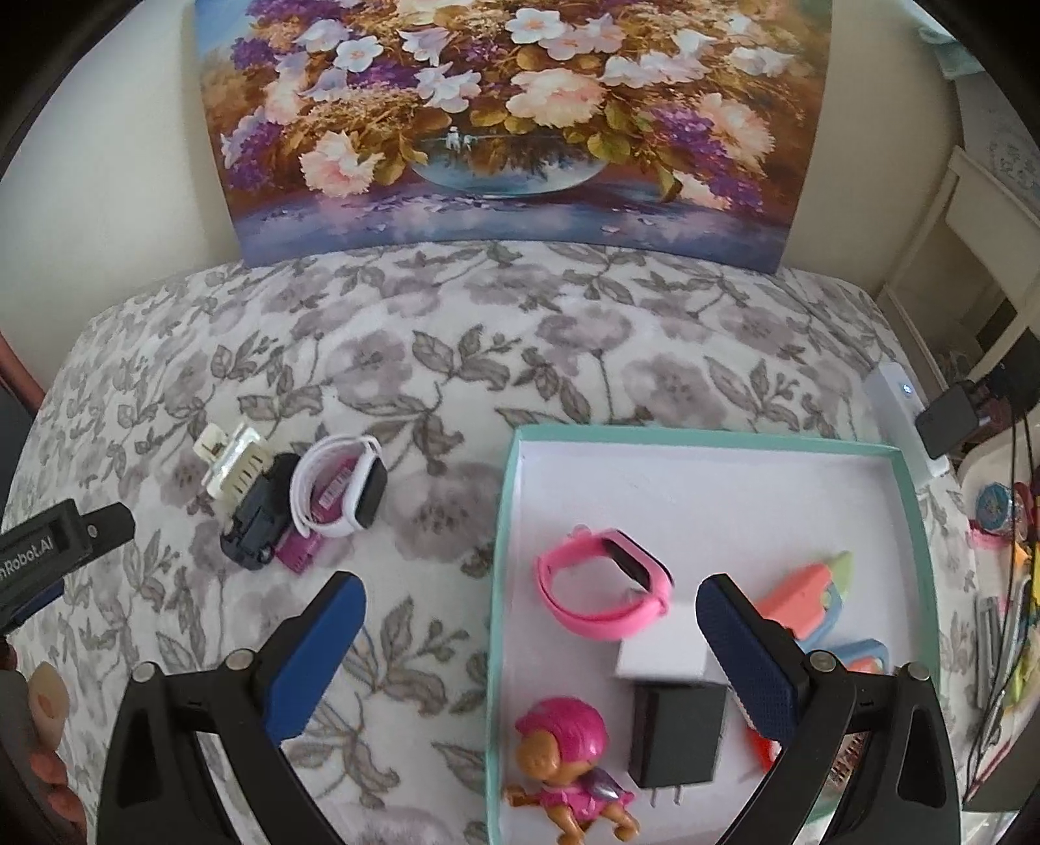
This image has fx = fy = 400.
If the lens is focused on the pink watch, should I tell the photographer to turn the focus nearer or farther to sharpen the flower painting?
farther

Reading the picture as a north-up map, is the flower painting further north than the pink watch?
yes

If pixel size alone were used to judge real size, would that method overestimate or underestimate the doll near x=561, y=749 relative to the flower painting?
overestimate

